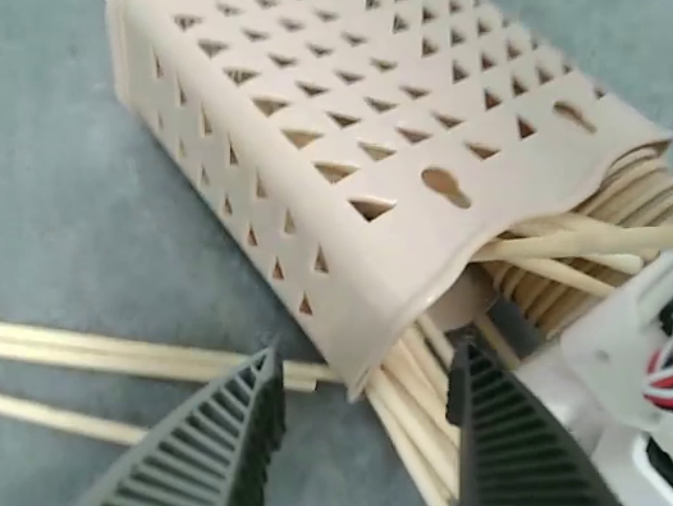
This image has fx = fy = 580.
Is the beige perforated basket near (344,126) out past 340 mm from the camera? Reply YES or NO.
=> NO
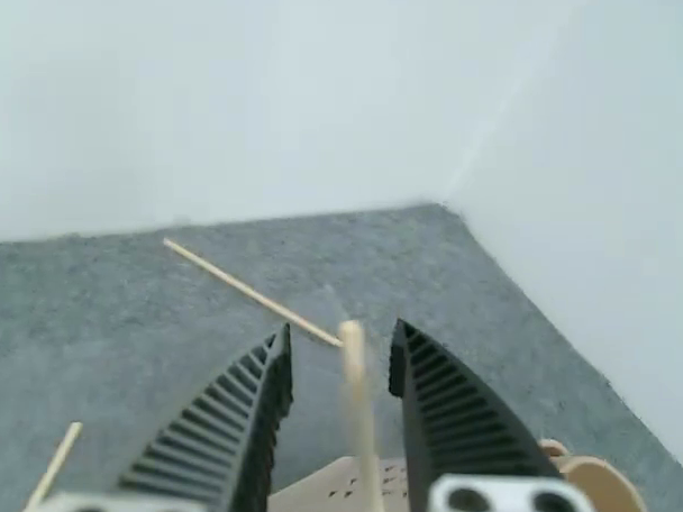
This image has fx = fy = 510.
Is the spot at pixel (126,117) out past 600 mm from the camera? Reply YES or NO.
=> NO
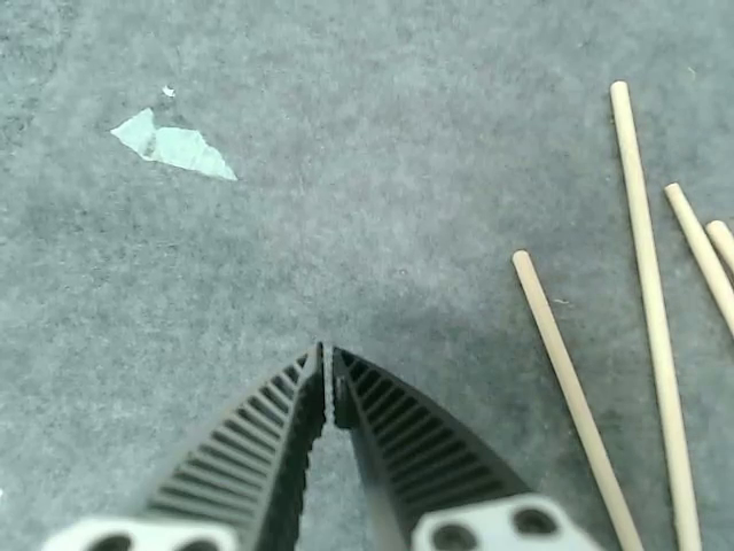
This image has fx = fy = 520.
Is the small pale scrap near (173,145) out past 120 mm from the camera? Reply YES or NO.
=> YES
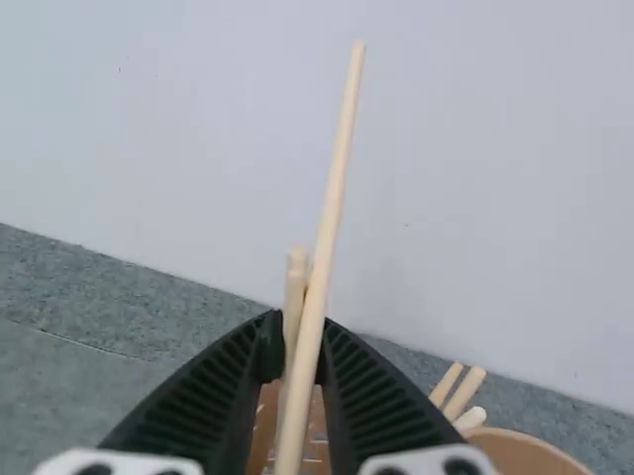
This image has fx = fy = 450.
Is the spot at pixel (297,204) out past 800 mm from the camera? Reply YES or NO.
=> NO
